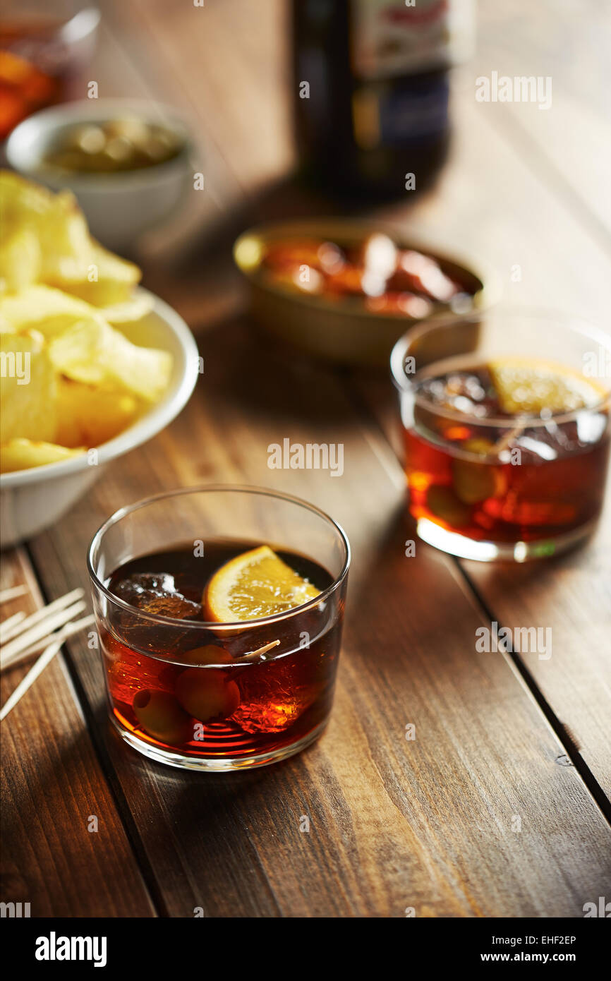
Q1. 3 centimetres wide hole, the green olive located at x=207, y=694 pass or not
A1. Yes.

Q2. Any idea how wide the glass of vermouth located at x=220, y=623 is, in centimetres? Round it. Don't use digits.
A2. Eight centimetres.

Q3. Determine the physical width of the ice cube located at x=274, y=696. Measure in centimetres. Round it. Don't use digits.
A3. Three centimetres.

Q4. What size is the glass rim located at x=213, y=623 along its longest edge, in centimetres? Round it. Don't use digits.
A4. Nine centimetres.

